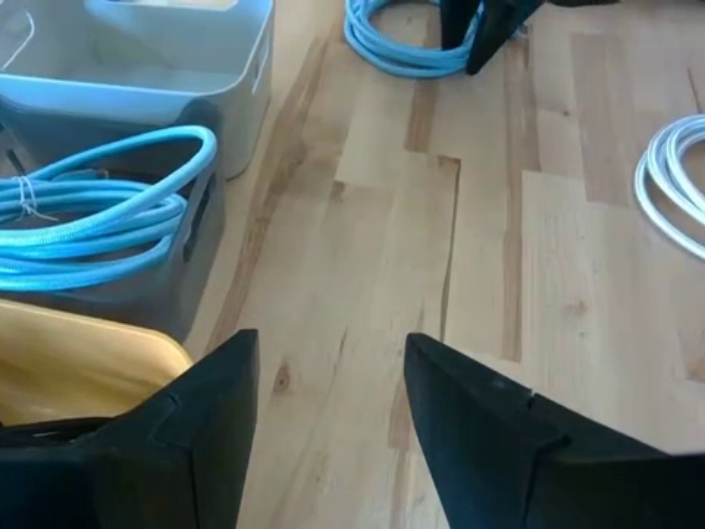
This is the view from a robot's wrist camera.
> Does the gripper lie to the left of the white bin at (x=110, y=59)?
no
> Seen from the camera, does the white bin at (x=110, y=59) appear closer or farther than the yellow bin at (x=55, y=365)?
farther
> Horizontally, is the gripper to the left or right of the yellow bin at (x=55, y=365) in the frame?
right
